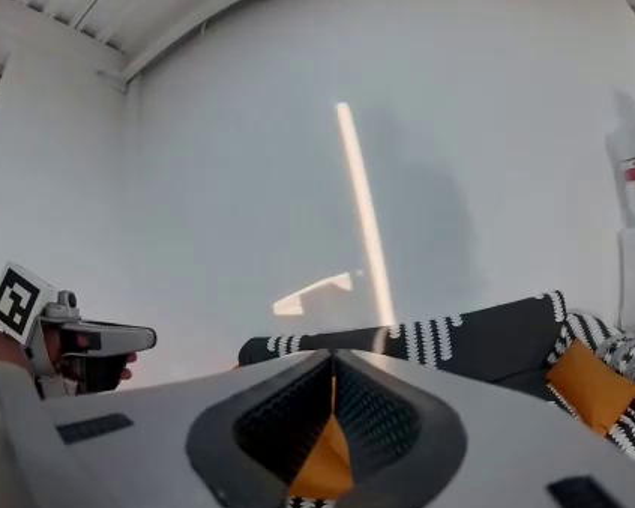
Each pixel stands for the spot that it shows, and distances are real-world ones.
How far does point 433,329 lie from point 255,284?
843 mm

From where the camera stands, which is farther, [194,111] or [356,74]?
[194,111]

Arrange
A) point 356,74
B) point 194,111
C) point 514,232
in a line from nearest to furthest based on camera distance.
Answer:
point 514,232 < point 356,74 < point 194,111

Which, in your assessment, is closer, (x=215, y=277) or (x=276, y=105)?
(x=276, y=105)

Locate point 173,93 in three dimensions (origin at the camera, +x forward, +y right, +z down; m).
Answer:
(1.213, -1.007, -1.057)

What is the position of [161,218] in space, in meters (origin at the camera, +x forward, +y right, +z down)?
(1.302, -0.995, -0.209)

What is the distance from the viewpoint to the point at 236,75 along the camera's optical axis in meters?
1.053

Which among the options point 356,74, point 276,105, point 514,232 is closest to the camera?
point 514,232

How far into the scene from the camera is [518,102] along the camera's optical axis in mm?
653

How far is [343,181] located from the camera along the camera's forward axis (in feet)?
3.099

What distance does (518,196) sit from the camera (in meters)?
0.719

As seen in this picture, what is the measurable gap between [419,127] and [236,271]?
110.8 centimetres

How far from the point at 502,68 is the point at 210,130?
153.3 cm

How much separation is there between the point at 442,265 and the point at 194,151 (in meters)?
1.430

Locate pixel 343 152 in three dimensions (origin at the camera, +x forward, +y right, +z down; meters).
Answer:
(0.930, 0.107, -0.442)

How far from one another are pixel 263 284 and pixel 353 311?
1.496ft

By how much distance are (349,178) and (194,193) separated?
879 millimetres

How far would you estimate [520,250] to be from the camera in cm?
74.2

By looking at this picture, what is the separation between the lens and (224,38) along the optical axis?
1057 millimetres

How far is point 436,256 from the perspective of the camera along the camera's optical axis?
2.824 feet

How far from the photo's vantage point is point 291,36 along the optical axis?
93.1 centimetres

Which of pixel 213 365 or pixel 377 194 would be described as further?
pixel 213 365

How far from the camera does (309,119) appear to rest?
0.957 m
